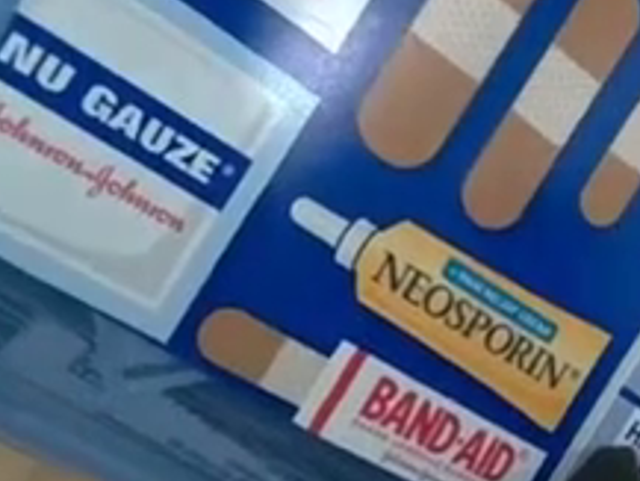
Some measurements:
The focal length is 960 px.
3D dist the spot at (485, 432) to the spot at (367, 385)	14 mm
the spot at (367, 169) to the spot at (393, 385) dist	23 mm
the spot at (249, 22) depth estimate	94 mm
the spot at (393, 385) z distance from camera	101 mm
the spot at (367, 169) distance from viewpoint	98 mm
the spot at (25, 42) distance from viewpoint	92 mm
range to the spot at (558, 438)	104 mm
